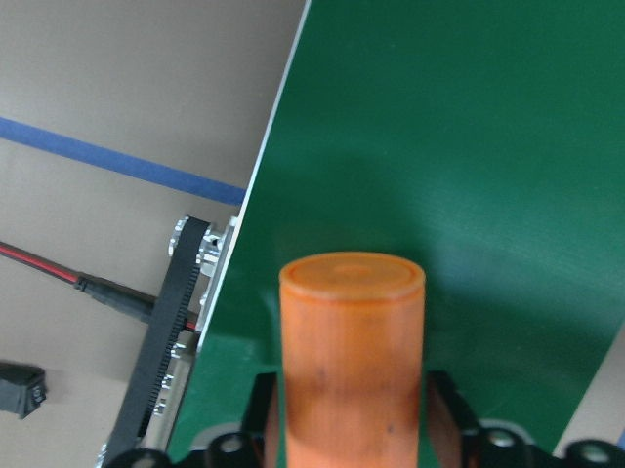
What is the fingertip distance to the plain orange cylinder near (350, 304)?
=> 53 millimetres from the fingertips.
